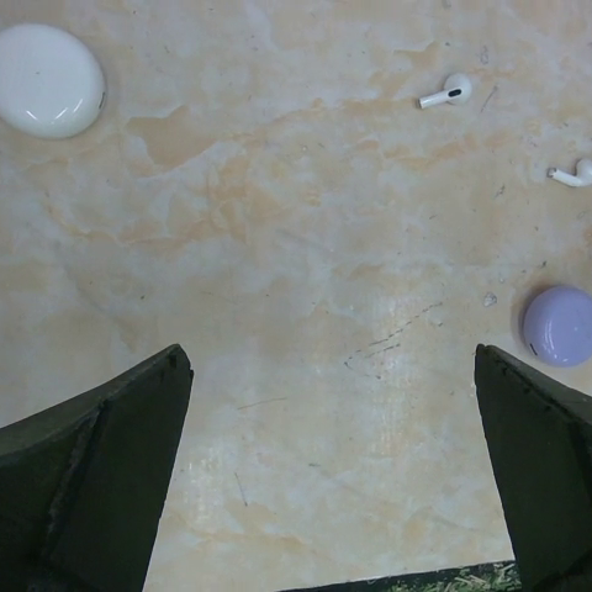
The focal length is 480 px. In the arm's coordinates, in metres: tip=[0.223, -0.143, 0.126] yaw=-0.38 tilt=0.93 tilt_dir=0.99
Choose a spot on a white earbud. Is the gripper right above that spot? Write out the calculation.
White earbud: at (588, 173)
Spot straight below the gripper: (281, 338)
Gap right in the picture ≈ 0.189 m
Gap up in the picture ≈ 0.099 m
Picture right, in the arm's axes = (cos(yaw), sin(yaw)) = (cos(-0.38), sin(-0.38)) = (0.929, -0.371)
Picture up, in the arm's axes = (-sin(yaw), cos(yaw)) = (0.371, 0.929)
Move = gap right · picture right + gap up · picture up = 0.189 · (0.929, -0.371) + 0.099 · (0.371, 0.929) = (0.212, 0.022) m
Target = tip + move = (0.223, -0.143) + (0.212, 0.022) = (0.435, -0.121) m
Length of the move = √(0.212² + 0.022²) = 0.213 m
Lined up (within 0.02 m)? 0.213 ≥ 0.02, so no
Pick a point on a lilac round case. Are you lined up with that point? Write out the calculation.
Lilac round case: at (564, 320)
Spot straight below the gripper: (281, 338)
Gap right in the picture ≈ 0.165 m
Gap up in the picture ≈ 0.009 m
Picture right, in the arm's axes = (cos(yaw), sin(yaw)) = (cos(-0.38), sin(-0.38)) = (0.929, -0.371)
Picture up, in the arm's axes = (-sin(yaw), cos(yaw)) = (0.371, 0.929)
Move = gap right · picture right + gap up · picture up = 0.165 · (0.929, -0.371) + 0.009 · (0.371, 0.929) = (0.157, -0.053) m
Target = tip + move = (0.223, -0.143) + (0.157, -0.053) = (0.380, -0.196) m
Length of the move = √(0.157² + (-0.053)²) = 0.166 m
Lined up (within 0.02 m)? 0.166 ≥ 0.02, so no
